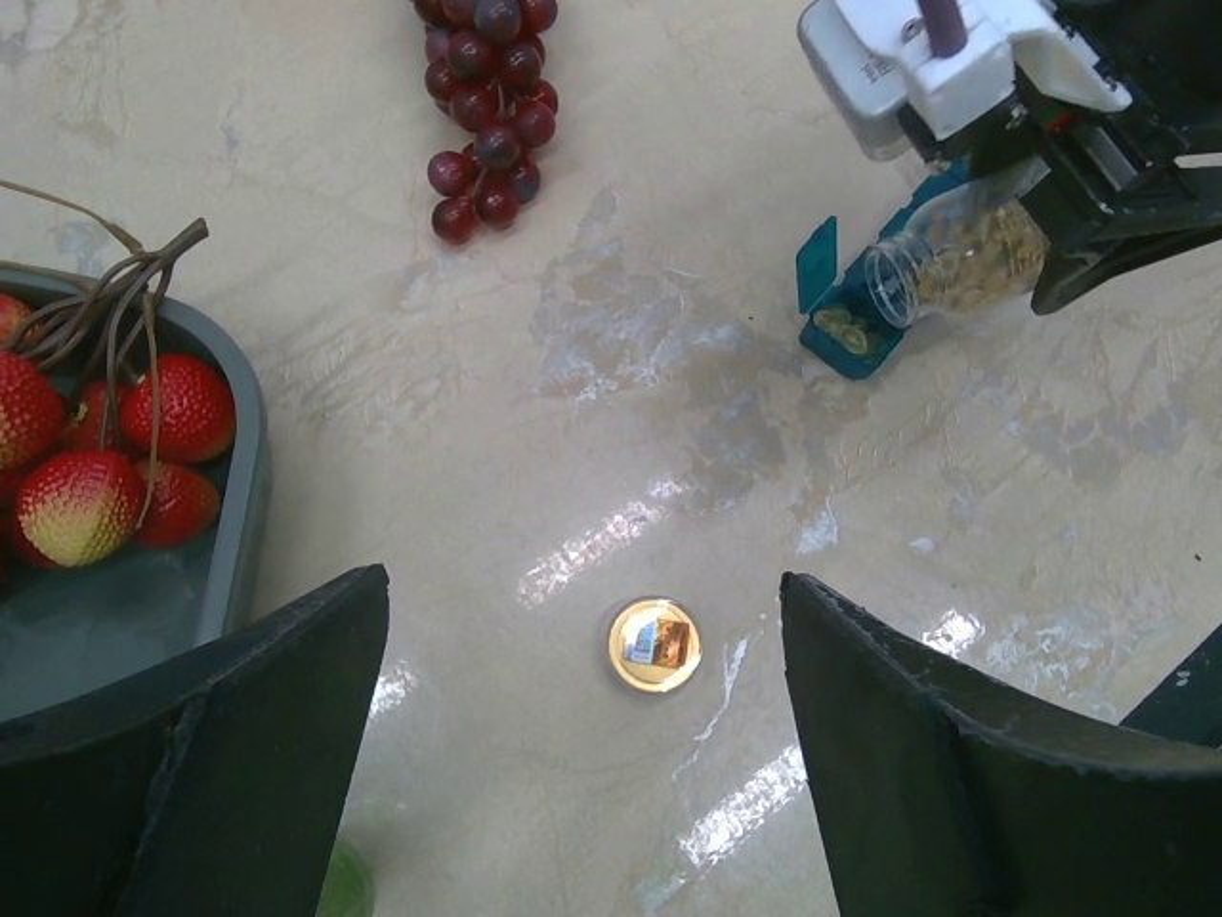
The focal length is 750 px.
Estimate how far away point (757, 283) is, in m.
0.365
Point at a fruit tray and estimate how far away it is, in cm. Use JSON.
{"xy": [83, 629], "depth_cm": 29.6}
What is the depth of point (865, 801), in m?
0.098
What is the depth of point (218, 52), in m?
0.386
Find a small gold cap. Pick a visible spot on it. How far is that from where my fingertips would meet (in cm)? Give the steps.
Where the fingertips would meet: at (581, 587), depth: about 14.8 cm
Small gold cap: at (655, 639), depth: about 29.8 cm
Forward = object depth - fingertip depth = 29.8 - 14.8 = 15.0 cm
Right of the fingertips: about 2.1 cm
Down from the fingertips: about 4.5 cm
Total distance = sqrt(forward^2 + right^2 + down^2) = sqrt(15.0^2 + 2.1^2 + 4.5^2) = 15.8 cm
